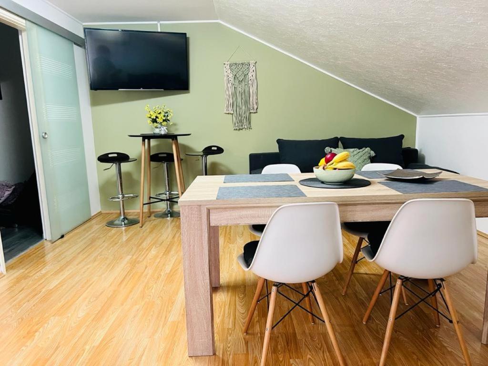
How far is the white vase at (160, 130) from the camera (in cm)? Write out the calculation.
Edges: (153, 130), (167, 130)
Actual size ≈ 18.0 cm
Size in pixels = 167 − 153 = 14 px
Focal length ≈ 350 px
Distance = focal length × actual size ÷ size in pixels = 350 × 18.0 ÷ 14 = 450.0 cm
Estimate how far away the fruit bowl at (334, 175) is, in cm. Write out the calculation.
Edges: (313, 171), (355, 173)
Actual size ≈ 23.4 cm
Size in pixels = √((355 − 313)² + (173 − 171)²) = 42 px
Distance = focal length × actual size ÷ size in pixels = 350 × 23.4 ÷ 42 = 195.0 cm
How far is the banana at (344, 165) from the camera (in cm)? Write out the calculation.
Edges: (331, 165), (354, 164)
Actual size ≈ 12.9 cm
Size in pixels = √((354 − 331)² + (165 − 164)²) = 23 px
Distance = focal length × actual size ÷ size in pixels = 350 × 12.9 ÷ 23 = 196.3 cm
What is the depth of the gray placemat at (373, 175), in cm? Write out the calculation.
Edges: (356, 172), (390, 172)
Actual size ≈ 23.0 cm
Size in pixels = 390 − 356 = 34 px
Distance = focal length × actual size ÷ size in pixels = 350 × 23.0 ÷ 34 = 236.8 cm
